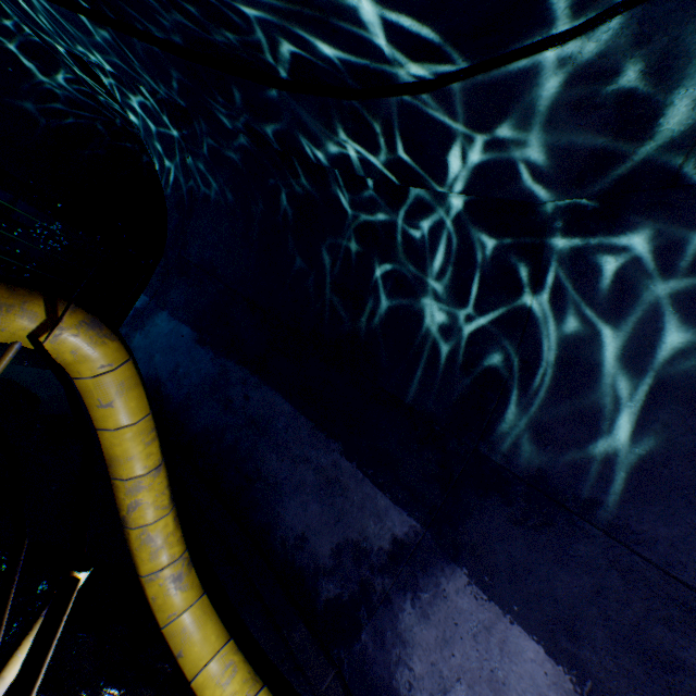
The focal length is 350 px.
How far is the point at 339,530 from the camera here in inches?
155

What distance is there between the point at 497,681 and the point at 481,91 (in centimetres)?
389

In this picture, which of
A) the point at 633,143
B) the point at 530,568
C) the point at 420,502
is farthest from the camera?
the point at 420,502

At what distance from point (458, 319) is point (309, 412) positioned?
2.35 m

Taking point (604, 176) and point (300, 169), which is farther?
point (300, 169)

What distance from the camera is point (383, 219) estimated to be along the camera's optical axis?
3.64 metres

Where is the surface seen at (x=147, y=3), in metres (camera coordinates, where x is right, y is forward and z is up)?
(-1.62, 2.81, 2.78)

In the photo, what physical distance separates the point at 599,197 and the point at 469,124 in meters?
0.88

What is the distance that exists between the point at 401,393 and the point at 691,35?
11.0ft

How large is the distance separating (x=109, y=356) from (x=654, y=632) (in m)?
3.99

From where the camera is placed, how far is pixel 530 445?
303 centimetres

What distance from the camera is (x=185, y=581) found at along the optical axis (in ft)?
10.0

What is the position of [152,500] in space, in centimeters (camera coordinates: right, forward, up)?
(-166, 296, -130)

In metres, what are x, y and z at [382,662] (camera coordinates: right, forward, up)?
(0.31, 3.16, -2.86)

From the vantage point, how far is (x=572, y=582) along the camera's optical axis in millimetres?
2521

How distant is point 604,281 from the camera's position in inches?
91.7

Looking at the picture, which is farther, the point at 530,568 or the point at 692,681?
the point at 530,568

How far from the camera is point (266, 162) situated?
433 cm

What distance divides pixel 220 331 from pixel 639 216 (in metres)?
5.26

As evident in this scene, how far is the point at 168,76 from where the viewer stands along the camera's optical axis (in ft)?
12.6

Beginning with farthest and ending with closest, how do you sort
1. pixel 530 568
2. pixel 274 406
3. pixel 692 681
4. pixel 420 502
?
pixel 274 406
pixel 420 502
pixel 530 568
pixel 692 681

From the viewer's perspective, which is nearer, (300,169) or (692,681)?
(692,681)

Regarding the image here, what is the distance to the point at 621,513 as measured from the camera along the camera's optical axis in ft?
8.00
